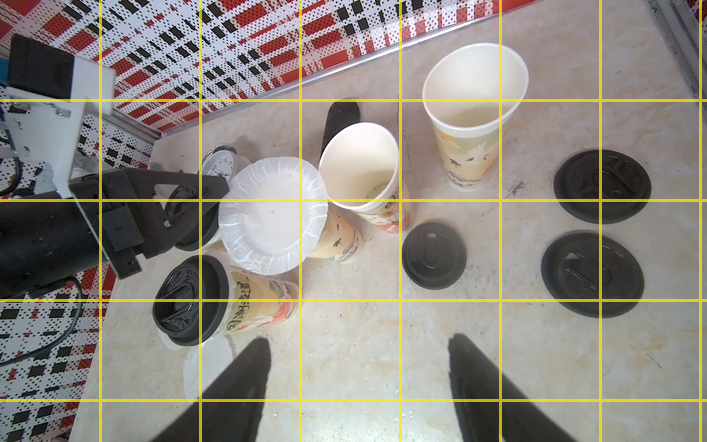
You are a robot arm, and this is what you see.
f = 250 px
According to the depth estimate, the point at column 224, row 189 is 25.9 cm from the camera.
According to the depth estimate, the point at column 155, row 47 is 54.9 cm from the camera.
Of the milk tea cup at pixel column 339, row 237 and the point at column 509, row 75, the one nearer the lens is the point at column 509, row 75.
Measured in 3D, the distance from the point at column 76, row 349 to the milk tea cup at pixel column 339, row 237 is 75.3 cm.
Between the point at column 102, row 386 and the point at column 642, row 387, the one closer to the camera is the point at column 642, row 387.
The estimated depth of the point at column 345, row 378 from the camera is 36.0 cm.
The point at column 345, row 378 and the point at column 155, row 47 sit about 73.9 cm from each other.
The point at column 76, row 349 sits 59.3 cm from the camera.
